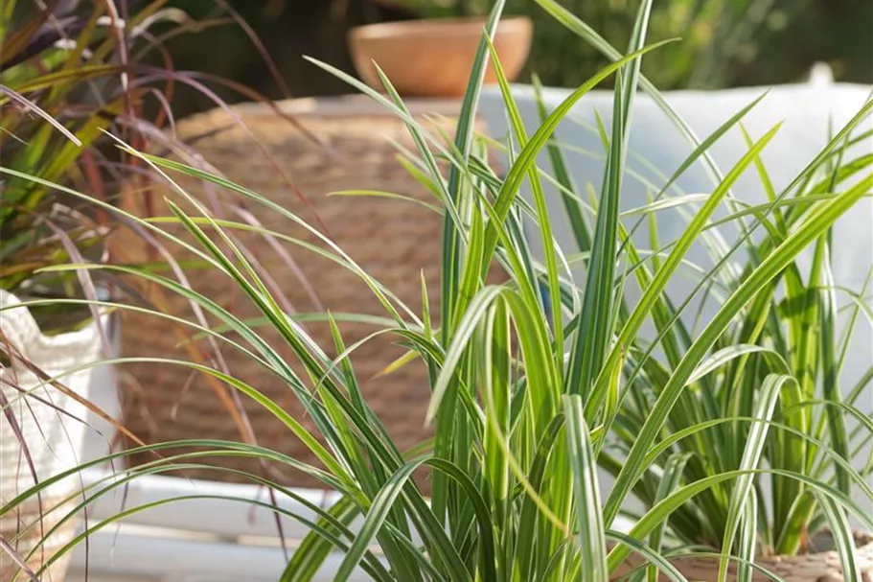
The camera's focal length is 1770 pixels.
Operator: I'd like the distance from the camera to the wicker basket at pixel (x=335, y=291).
Robot: Looks like 1.96 meters.
Operator: how far the wicker basket at pixel (x=335, y=291) from the terracotta bowl at pixel (x=435, y=54)
Robot: I'd say 0.30 meters.
Operator: Camera-to-terracotta bowl range?
Robot: That's 2.02 meters.
Operator: Find the distance between point (x=493, y=474) and the camera.
Robot: The camera is 1.13 meters from point (x=493, y=474).
Operator: Could you estimate how far point (x=275, y=256) is from the camera?
Robot: Depth: 1.94 meters.
Operator: Straight-line distance, point (x=356, y=122) to point (x=493, y=474)?
Robot: Just about 0.89 meters.
